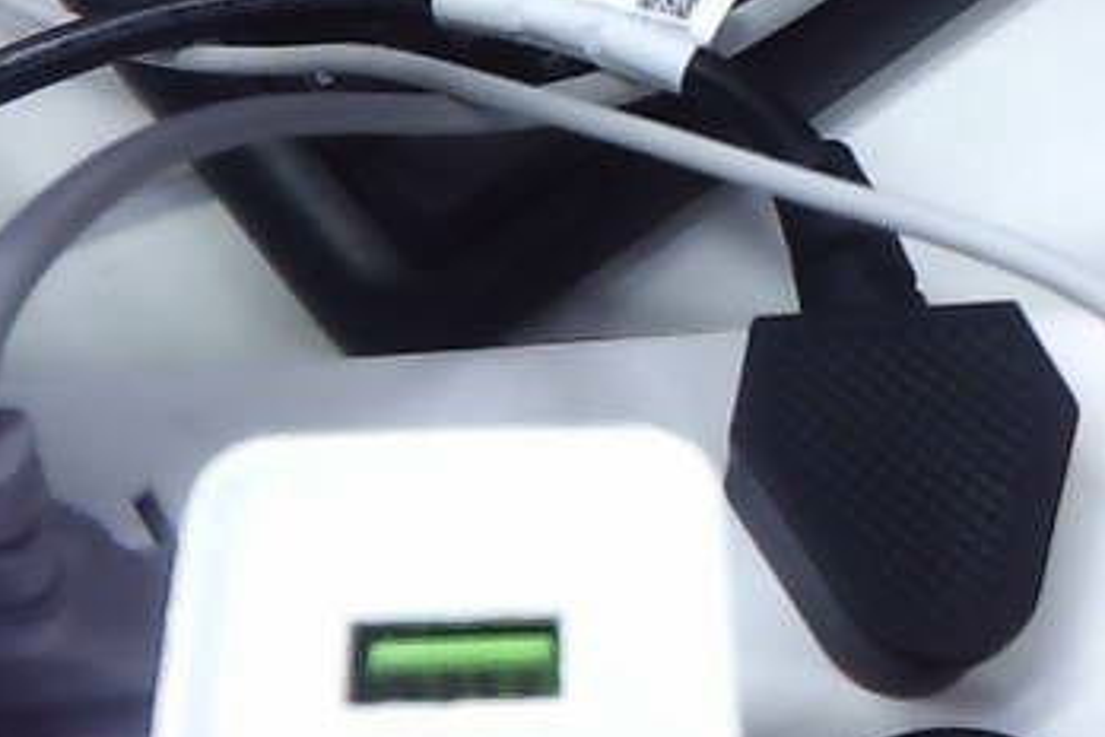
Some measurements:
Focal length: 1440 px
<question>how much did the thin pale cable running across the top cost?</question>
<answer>can't tell from the photo</answer>
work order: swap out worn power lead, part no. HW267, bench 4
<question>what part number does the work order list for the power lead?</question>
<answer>HW267</answer>
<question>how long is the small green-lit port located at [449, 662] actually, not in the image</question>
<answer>1.2 cm</answer>
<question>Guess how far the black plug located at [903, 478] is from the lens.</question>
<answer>13.9 cm</answer>
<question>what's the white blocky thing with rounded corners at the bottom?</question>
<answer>a usb charger</answer>
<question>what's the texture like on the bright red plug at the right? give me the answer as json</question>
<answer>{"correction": "the plug at the right isn't red, it's black", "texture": "a fine raised grid pattern"}</answer>
